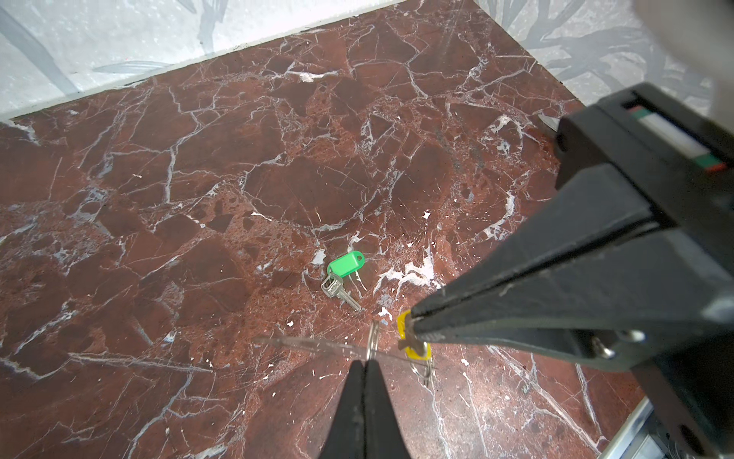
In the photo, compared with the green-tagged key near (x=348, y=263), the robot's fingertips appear lower.
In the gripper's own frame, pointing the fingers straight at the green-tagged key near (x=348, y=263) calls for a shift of 1.9 centimeters to the left and 9.3 centimeters down.
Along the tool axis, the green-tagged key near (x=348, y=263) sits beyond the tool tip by 20.7 centimeters.
